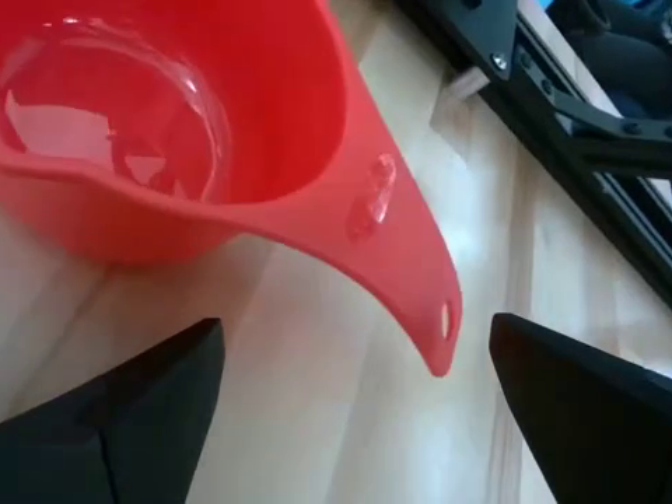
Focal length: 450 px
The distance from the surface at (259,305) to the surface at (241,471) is 4.3 cm.
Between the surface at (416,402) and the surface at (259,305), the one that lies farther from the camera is the surface at (416,402).
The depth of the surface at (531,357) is 9.0 cm.
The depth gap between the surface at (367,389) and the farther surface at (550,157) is 13.6 cm.
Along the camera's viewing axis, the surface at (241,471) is 11.0 cm out.
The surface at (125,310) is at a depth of 10.5 cm.
